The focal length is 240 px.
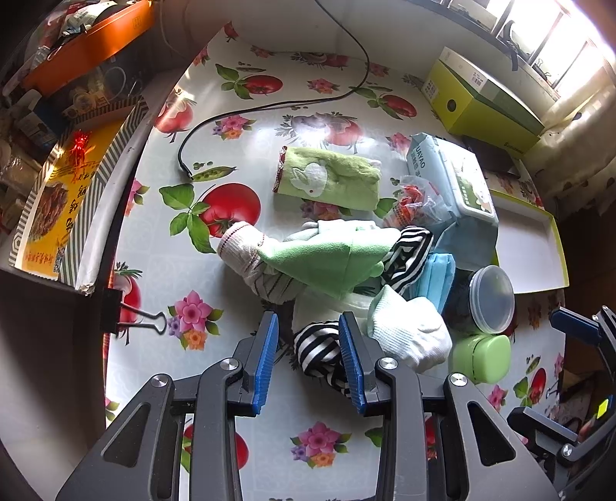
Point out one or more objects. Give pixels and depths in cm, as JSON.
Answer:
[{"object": "striped sock", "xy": [321, 354], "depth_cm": 17.0}]

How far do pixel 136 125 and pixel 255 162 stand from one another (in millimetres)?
250

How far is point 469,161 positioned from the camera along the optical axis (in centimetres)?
22.9

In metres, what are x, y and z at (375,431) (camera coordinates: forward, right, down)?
(0.188, 0.071, 0.177)

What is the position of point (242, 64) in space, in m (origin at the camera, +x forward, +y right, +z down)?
(0.320, -0.120, -0.361)

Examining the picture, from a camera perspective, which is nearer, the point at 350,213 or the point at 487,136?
the point at 350,213

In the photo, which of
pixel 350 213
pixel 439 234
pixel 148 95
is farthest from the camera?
pixel 148 95

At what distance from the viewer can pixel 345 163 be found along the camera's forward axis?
230 mm

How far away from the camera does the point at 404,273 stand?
7.94 inches

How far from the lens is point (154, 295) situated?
208 mm

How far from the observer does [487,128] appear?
0.31 metres

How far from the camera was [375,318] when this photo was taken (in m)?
0.17

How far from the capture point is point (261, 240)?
19.7cm

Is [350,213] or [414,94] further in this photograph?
[414,94]

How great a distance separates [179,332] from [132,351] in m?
0.07

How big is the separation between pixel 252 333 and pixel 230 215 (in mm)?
125

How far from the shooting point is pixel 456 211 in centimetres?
20.2

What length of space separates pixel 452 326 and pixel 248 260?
9.08 inches
